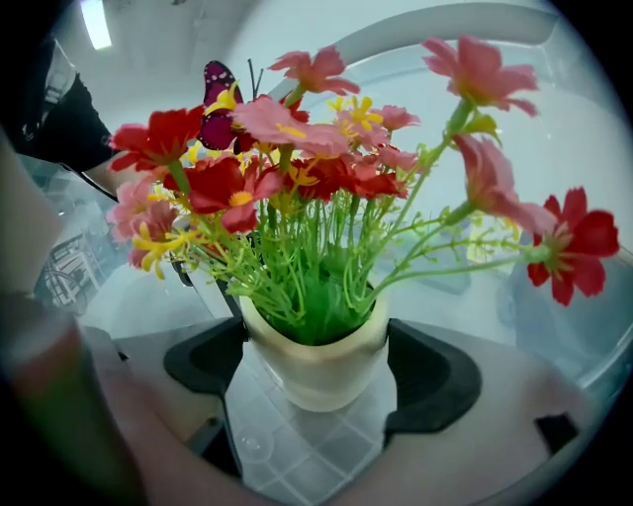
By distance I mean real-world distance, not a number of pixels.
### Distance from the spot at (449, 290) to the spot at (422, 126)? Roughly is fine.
Somewhere around 52 cm.

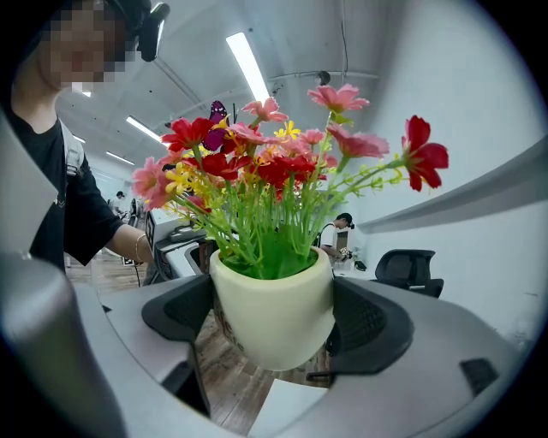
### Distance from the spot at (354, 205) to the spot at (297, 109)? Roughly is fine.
Somewhere around 203 cm.

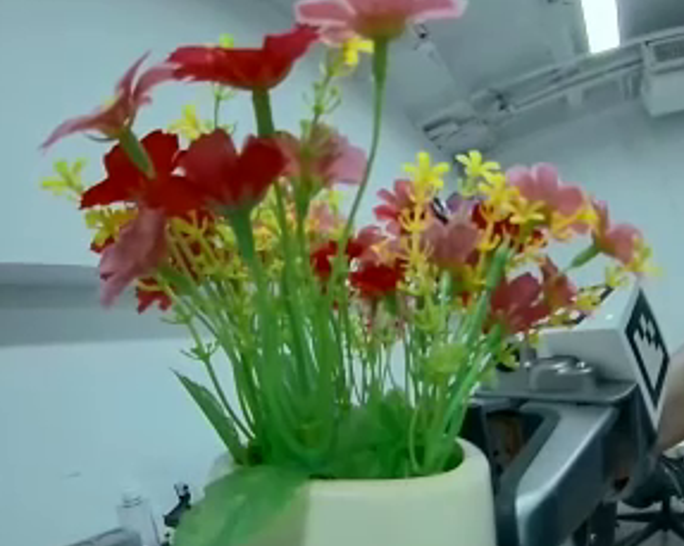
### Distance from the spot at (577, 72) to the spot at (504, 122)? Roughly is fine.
Somewhere around 80 cm.

